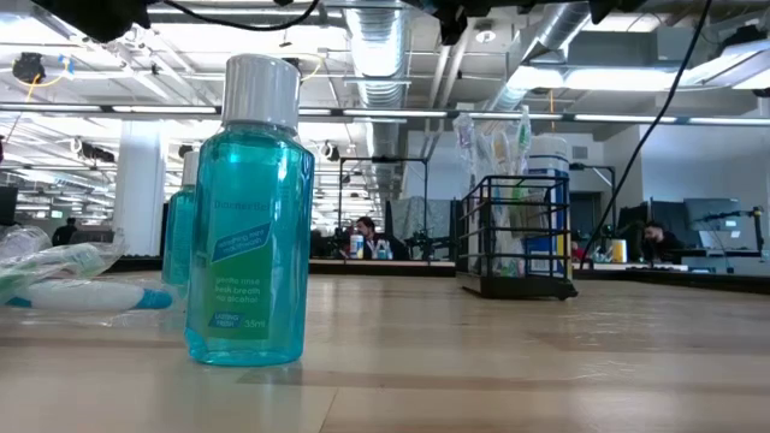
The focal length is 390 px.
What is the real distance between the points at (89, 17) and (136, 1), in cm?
4.6
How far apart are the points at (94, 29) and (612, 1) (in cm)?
46.9
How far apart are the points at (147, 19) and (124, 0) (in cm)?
2.8
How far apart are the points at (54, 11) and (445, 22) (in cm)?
34.6
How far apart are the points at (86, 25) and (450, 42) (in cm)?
35.2
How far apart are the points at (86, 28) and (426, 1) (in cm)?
31.6
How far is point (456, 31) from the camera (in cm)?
40.4
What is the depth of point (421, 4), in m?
0.35
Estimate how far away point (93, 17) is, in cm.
35.5
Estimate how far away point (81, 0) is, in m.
0.34
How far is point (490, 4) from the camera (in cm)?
34.9
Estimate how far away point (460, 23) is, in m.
0.41
